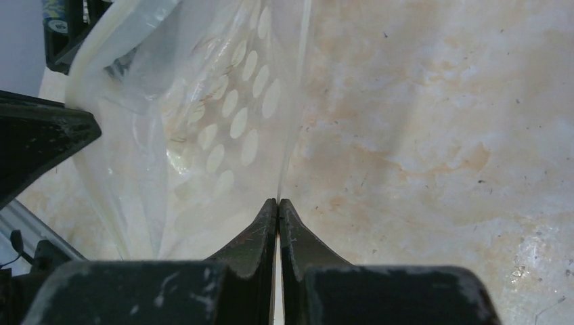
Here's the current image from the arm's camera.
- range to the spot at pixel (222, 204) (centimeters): 31.6
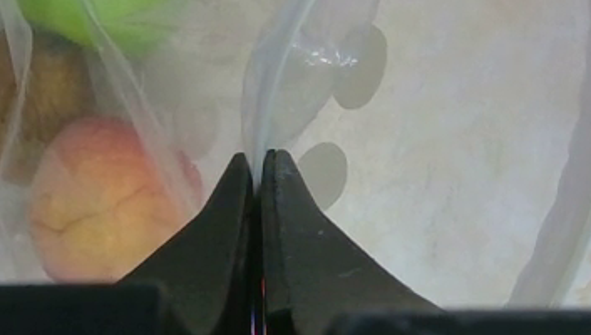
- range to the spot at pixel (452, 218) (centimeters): 40.1
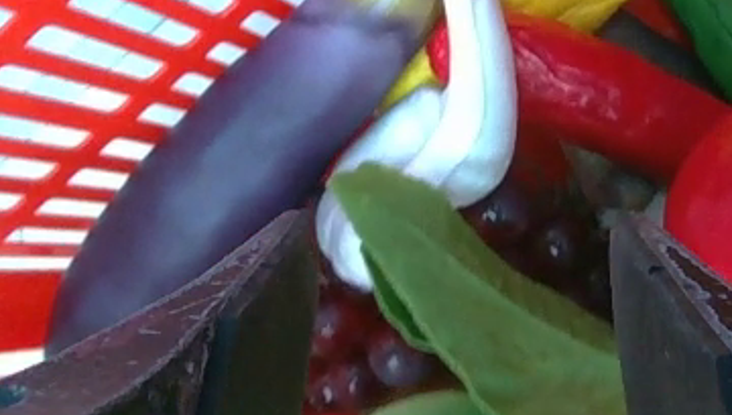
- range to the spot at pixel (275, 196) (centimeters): 26.2
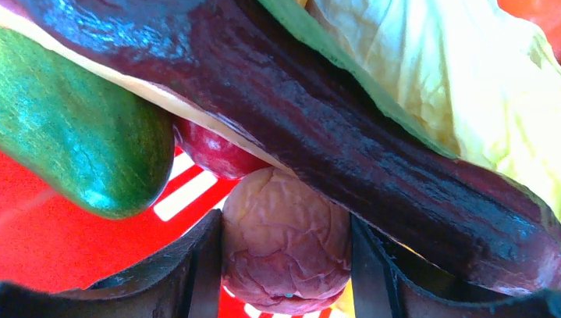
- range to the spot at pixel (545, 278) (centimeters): 6.9
